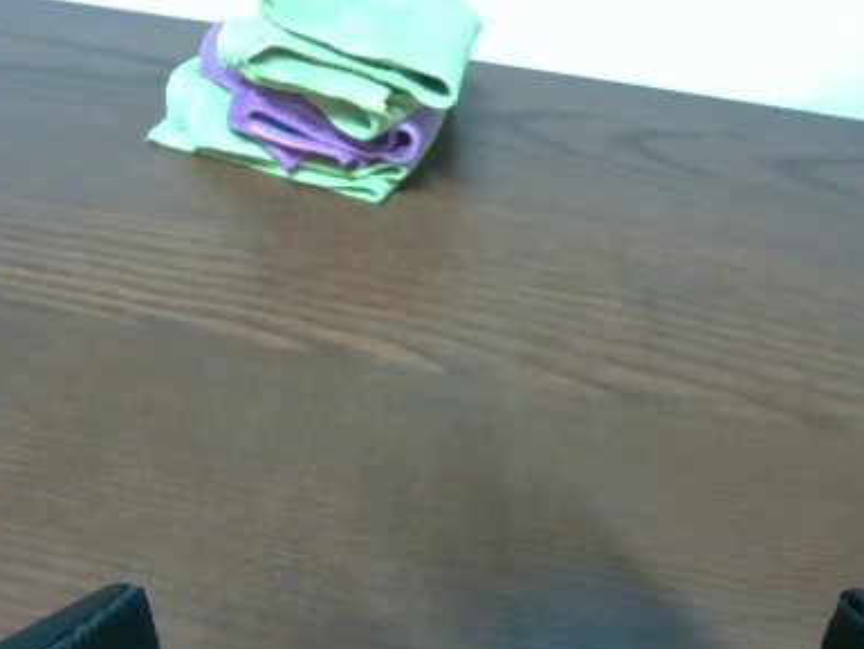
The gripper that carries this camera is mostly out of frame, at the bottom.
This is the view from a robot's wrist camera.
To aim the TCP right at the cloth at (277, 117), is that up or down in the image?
up
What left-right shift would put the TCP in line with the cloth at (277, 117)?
10.9 cm to the left
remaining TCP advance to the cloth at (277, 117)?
33.2 cm
